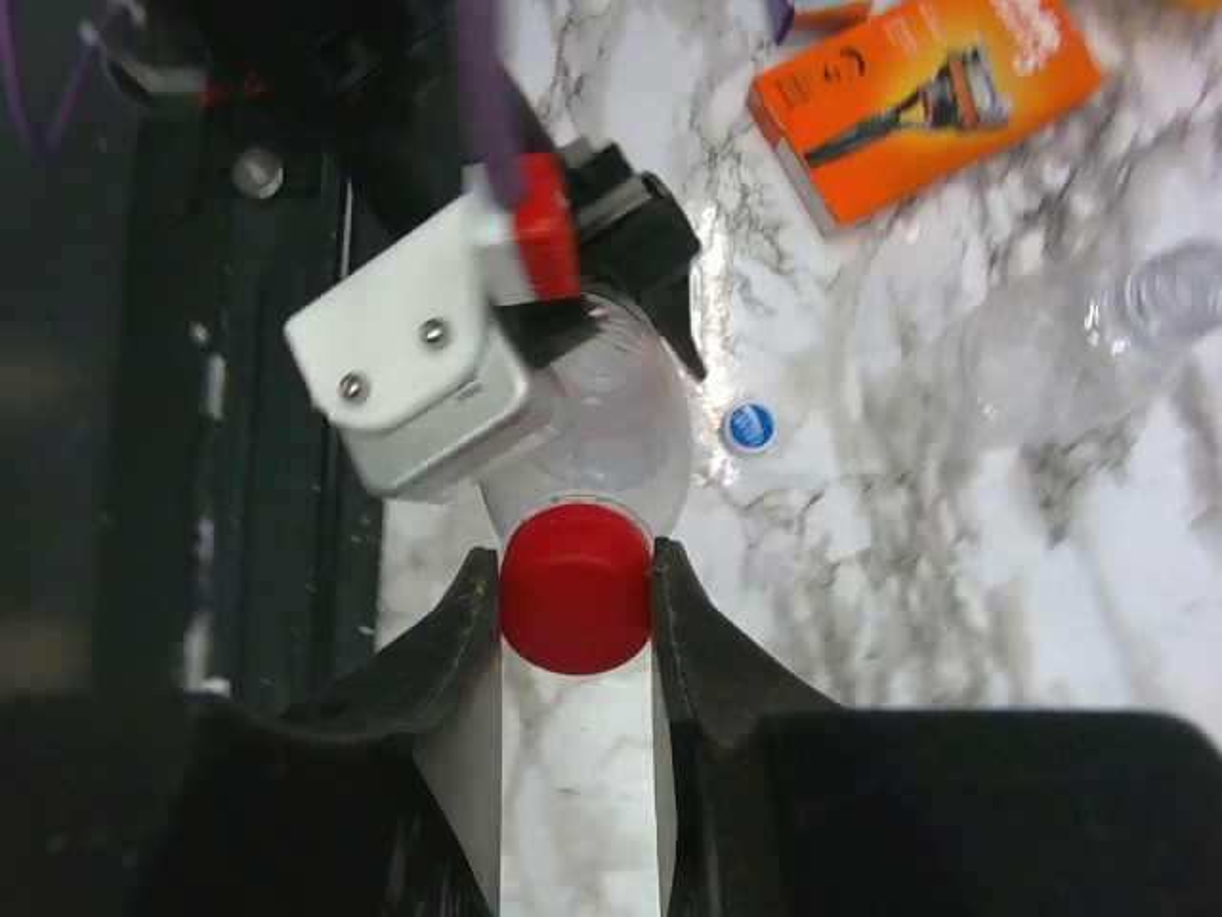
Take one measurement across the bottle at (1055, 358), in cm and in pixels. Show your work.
Physical size ≈ 6.1 cm
Endpoints: (1021, 281), (1087, 431)
Apparent size = √((1087 - 1021)² + (431 - 281)²) = 164 px
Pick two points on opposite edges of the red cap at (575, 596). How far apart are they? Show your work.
Physical size ≈ 3.1 cm
Endpoints: (575, 505), (575, 673)
Apparent size = 673 - 505 = 168 px
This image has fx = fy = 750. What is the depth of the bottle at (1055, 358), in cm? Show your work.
Depth = focal length × physical size / apparent size = 750 × 6.1 / 164 = 27.9 cm
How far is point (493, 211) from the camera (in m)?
0.12
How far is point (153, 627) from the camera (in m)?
0.42
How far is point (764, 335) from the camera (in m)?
0.43
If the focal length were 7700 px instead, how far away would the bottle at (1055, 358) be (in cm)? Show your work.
Depth = focal length × physical size / apparent size = 7700 × 6.1 / 164 = 286.4 cm
